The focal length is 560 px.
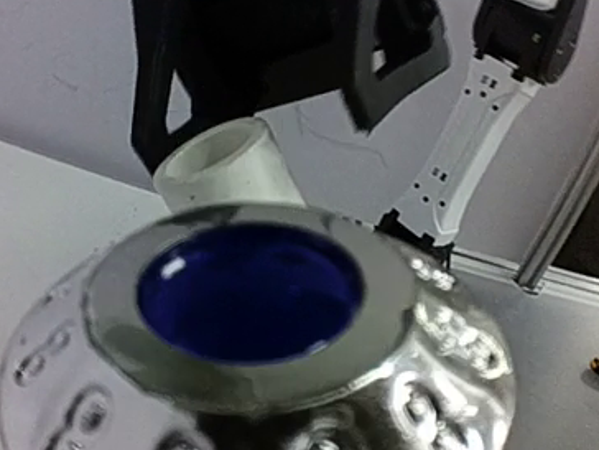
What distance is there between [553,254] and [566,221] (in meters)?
0.058

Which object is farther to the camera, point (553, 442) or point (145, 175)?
point (145, 175)

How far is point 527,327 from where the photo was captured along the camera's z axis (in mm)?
748

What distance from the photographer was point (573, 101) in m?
0.685

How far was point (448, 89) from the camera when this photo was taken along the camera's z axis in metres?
0.695

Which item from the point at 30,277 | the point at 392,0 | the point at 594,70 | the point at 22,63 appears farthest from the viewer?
the point at 22,63

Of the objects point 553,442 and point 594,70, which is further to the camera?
point 594,70

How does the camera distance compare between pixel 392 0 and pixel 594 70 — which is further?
pixel 594 70

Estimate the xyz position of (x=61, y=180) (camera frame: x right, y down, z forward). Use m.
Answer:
(-0.331, -0.056, 0.732)

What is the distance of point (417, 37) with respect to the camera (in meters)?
0.178

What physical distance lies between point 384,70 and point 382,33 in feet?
0.059

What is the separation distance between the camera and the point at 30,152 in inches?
29.79

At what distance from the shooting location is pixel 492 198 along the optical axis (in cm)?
77.6

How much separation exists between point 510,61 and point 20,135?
697 millimetres

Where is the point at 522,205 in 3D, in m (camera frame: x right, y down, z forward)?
(0.326, -0.023, 0.777)

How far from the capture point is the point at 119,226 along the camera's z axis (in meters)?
0.694

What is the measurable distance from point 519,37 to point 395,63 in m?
0.370

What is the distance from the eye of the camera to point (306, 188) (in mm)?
788

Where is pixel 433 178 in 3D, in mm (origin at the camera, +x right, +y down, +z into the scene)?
(142, -47, 580)

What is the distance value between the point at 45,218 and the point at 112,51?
24.2cm

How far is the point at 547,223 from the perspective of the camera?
2.586 ft

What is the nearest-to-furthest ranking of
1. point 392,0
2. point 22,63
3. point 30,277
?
point 392,0 → point 30,277 → point 22,63

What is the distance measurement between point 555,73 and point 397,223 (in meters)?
0.228
